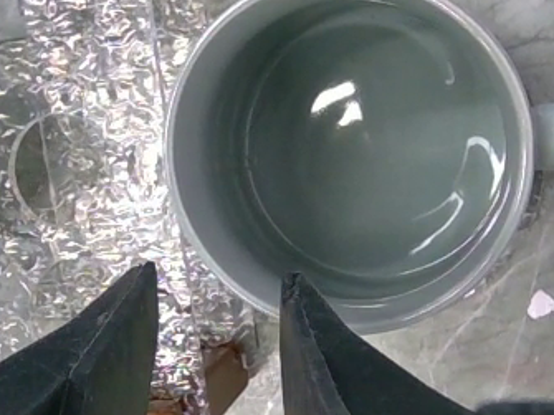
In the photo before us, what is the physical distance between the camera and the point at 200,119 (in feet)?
0.643

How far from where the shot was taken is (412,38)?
249 millimetres

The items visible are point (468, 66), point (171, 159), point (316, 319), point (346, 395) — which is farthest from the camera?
point (468, 66)

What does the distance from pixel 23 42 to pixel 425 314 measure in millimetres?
145

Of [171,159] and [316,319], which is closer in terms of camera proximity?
[316,319]

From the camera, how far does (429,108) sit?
25.5cm

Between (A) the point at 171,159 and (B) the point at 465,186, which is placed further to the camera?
(B) the point at 465,186

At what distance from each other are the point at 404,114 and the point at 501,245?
98mm

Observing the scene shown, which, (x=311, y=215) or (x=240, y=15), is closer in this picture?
(x=240, y=15)

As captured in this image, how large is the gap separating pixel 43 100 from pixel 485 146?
14.8cm

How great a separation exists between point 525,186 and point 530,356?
0.369 feet

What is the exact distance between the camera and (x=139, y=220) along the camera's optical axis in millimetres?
214

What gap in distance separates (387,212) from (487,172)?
37mm

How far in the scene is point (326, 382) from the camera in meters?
0.087

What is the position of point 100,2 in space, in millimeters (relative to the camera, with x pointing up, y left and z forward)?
(61, 53, 211)

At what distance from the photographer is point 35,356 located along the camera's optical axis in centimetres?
9.5

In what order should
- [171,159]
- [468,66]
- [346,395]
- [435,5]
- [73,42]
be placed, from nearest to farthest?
[346,395], [435,5], [171,159], [73,42], [468,66]

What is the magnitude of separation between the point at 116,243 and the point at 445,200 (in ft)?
0.383

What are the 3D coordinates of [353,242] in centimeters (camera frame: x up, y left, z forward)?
(-1.2, -2.7, 26.0)

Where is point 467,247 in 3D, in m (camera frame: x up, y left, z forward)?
(-0.010, -0.047, 0.179)

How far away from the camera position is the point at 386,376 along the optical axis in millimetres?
90

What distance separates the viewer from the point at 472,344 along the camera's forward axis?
10.30 inches

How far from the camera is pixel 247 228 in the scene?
0.734 ft
